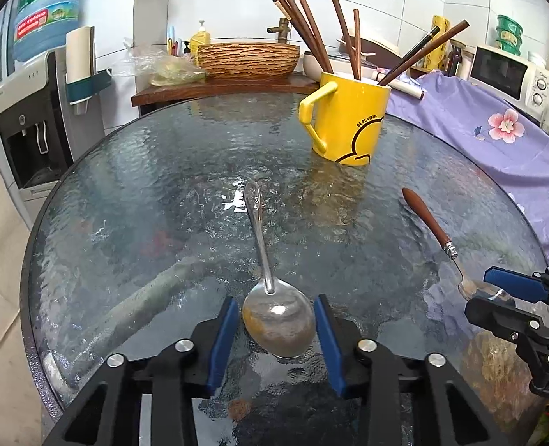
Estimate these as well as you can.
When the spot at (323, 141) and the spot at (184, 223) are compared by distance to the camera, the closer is the spot at (184, 223).
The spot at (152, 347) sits 106 mm from the camera.
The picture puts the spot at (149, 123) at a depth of 374 mm.
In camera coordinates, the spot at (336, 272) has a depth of 157 mm.
